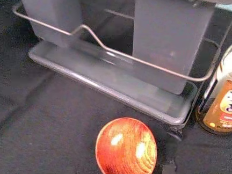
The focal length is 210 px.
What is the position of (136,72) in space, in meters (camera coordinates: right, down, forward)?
(0.022, -0.016, 0.232)

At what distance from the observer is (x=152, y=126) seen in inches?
9.66

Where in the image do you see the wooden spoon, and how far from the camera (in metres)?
[126, 151], 0.208 metres

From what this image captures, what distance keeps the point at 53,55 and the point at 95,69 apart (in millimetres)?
71

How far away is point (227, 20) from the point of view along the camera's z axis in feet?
1.252

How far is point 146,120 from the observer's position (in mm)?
250

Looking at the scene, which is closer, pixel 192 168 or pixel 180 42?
pixel 180 42

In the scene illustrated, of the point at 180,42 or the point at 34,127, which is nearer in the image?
the point at 180,42

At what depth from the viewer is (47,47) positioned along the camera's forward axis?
1.051ft

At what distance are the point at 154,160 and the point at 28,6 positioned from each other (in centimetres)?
22.2

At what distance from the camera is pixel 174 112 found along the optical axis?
0.790 feet

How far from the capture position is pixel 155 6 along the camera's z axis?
167 mm

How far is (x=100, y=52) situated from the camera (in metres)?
0.313

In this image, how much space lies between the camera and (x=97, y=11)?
16.17 inches

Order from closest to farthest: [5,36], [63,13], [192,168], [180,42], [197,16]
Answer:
[197,16]
[180,42]
[192,168]
[63,13]
[5,36]

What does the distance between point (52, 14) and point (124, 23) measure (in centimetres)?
17.5

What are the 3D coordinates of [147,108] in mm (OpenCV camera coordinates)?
(36, 24, 241)

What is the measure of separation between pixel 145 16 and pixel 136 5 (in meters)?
0.011
